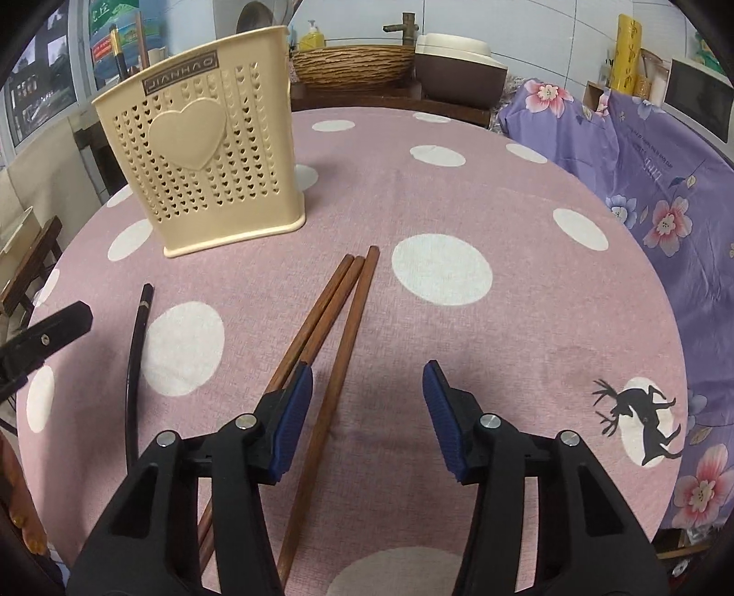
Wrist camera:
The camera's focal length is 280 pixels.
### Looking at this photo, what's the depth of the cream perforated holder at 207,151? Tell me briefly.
14.5 cm, roughly.

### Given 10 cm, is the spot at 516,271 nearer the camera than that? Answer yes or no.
No

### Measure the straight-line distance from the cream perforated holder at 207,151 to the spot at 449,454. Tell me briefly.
Roughly 20.6 cm.

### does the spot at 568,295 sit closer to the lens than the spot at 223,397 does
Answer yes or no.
No

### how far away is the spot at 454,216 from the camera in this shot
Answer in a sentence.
The camera is 22.6 cm from the spot at 454,216.

